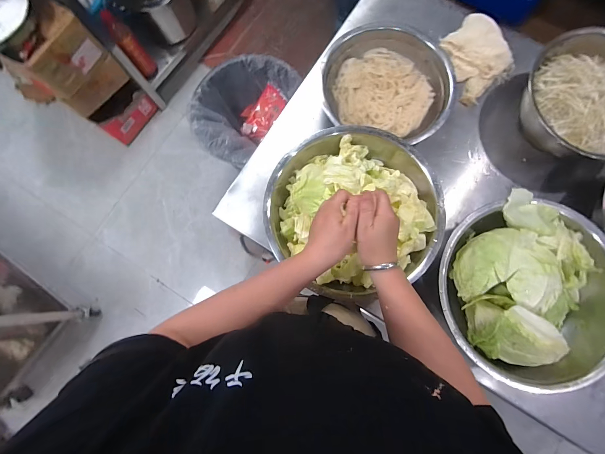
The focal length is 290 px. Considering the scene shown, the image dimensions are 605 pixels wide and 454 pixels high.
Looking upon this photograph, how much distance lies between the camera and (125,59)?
134.7cm

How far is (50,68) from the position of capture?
3.610ft

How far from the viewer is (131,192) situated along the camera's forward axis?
1.592m

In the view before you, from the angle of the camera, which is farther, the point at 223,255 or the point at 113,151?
the point at 113,151

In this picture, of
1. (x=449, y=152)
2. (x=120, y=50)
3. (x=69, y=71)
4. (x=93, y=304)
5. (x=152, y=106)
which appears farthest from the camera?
(x=152, y=106)

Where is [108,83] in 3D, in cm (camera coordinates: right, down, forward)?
(-84.3, -62.3, 133.7)

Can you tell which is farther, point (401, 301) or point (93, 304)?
point (93, 304)

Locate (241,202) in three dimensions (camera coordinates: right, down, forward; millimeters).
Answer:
(-141, -57, 691)

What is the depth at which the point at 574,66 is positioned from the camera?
0.607 meters

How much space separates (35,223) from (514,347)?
203.1 centimetres

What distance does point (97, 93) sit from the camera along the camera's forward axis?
1.315 metres

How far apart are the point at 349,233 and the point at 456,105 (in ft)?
1.740

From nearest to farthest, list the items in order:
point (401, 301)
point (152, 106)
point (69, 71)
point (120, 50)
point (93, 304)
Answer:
point (401, 301) < point (69, 71) < point (120, 50) < point (93, 304) < point (152, 106)

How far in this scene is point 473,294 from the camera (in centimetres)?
52.9

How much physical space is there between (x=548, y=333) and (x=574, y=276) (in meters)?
0.166

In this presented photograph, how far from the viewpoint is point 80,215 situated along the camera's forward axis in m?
1.555

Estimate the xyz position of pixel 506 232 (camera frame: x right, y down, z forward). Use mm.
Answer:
(394, 11, 540)

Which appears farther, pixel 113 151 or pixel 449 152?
pixel 113 151

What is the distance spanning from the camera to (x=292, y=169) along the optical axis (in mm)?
609

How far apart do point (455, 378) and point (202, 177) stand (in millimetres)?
1463

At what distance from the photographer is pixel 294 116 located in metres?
0.728

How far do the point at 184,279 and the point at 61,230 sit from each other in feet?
2.246

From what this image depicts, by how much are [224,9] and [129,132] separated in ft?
2.914
